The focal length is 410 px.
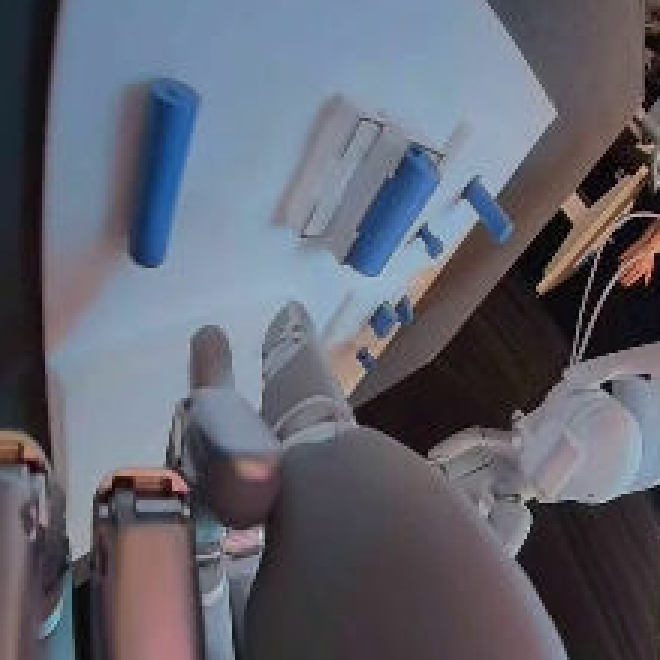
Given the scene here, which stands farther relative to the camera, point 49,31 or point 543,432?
point 543,432

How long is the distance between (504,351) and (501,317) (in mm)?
197

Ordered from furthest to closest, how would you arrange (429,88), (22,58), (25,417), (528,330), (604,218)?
1. (528,330)
2. (604,218)
3. (429,88)
4. (25,417)
5. (22,58)

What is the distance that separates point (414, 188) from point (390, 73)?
0.045 meters

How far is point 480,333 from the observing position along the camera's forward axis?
6.215ft

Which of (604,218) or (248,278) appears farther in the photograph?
(604,218)

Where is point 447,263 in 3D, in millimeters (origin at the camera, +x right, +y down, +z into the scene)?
(132, -62, 453)

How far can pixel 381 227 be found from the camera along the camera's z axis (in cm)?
21.2

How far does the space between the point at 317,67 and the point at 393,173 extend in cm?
6.2

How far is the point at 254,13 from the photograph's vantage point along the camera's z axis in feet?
0.381

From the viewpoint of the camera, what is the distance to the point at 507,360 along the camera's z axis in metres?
1.912

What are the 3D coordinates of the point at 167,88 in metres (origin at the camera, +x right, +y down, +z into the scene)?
(-0.044, -0.057, 0.106)

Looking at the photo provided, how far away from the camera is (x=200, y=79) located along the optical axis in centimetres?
11.9

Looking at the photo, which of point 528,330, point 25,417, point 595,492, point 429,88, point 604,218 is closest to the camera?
point 25,417

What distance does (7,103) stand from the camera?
0.082m

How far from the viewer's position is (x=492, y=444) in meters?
0.373

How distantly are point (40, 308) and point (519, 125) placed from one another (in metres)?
0.336

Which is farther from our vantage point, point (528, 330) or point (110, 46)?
point (528, 330)

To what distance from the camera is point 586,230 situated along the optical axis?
1.416 m

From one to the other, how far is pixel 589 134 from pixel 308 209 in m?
0.474

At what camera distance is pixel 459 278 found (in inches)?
21.66

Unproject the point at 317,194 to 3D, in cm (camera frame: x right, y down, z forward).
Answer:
(-0.5, -5.0, 18.6)
